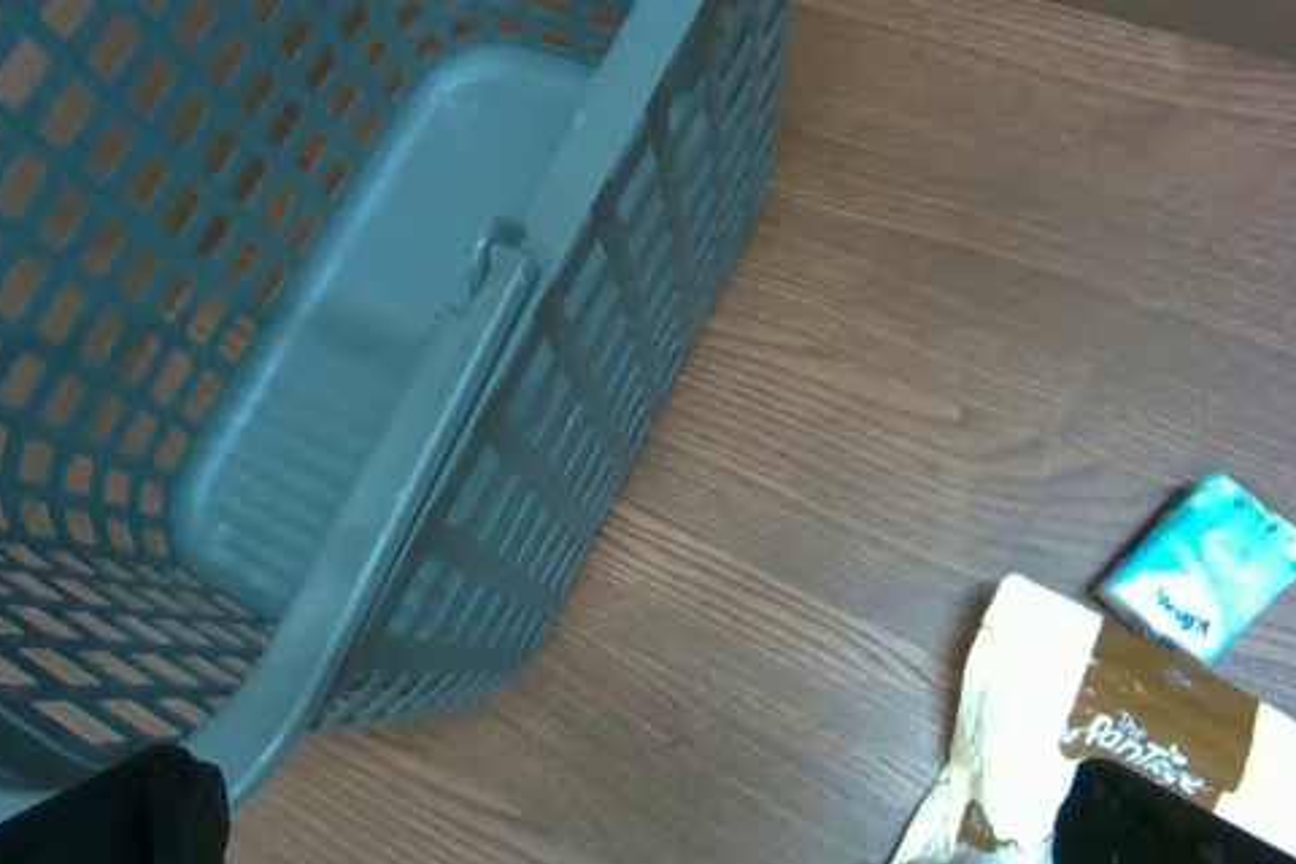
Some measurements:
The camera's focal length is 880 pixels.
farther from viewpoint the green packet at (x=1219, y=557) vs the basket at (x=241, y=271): The basket
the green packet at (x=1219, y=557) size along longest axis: 77 millimeters
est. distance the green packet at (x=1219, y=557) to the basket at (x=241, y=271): 495 millimeters
